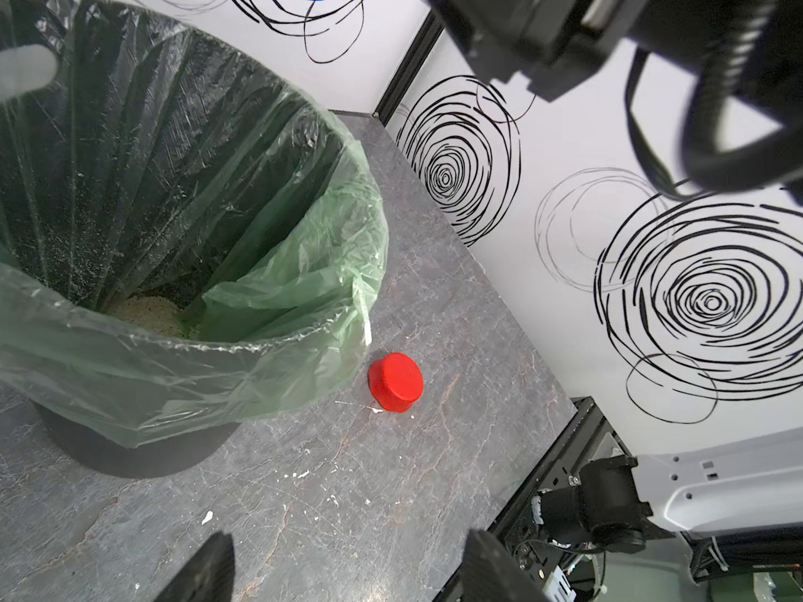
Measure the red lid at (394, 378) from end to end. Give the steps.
Physical size ≈ 6.6 cm
Edges: (381, 359), (412, 405)
Size in the image = √((412 - 381)² + (405 - 359)²) = 55 px
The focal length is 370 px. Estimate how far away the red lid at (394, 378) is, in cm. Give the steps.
Distance = focal length × physical size / size in the image = 370 × 6.6 / 55 = 44.4 cm
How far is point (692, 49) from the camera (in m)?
0.127
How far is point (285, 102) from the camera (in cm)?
23.5
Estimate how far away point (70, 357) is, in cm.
12.7
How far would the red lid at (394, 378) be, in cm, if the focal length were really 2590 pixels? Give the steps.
Distance = focal length × physical size / size in the image = 2590 × 6.6 / 55 = 310.8 cm
